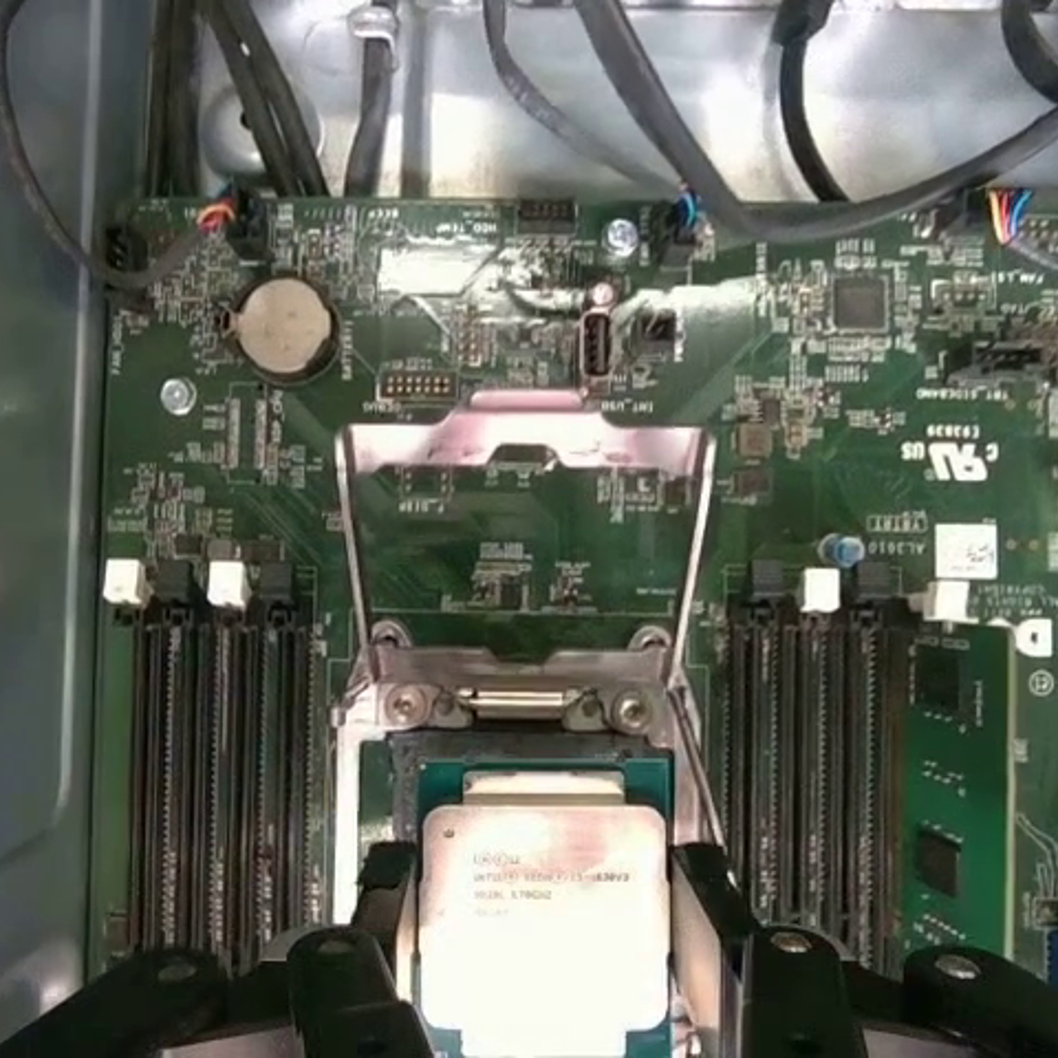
**Question:** Identify the chip and give its position relative to the camera as x, y, z in millimetres, using the axes x right, y down, z forward.
**Answer:** (9, 70, 152)

**Question:** Give the coin battery's coordinates in the camera frame, in millimetres, with axes x right, y down, z forward.
**Answer:** (-44, -44, 183)

**Question:** Along the camera axes (x right, y down, z forward), how far is the socket from the camera in each direction? Give signed values in millimetres.
**Answer:** (-22, 52, 181)

